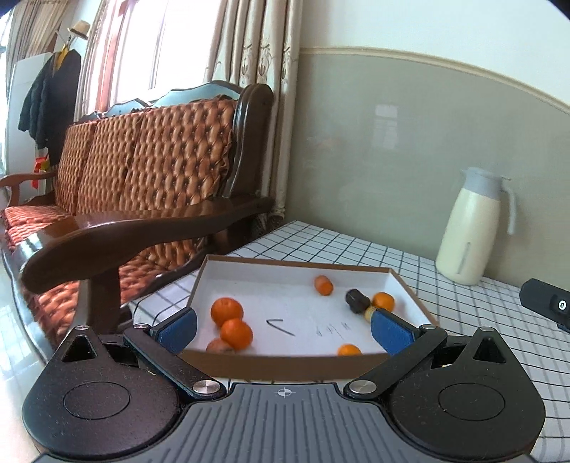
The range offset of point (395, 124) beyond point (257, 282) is 179mm.
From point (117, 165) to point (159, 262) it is 486mm.
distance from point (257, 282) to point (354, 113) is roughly 552mm
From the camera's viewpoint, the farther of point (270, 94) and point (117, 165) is point (117, 165).
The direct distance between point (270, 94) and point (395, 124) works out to 370mm.
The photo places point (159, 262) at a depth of 778mm.
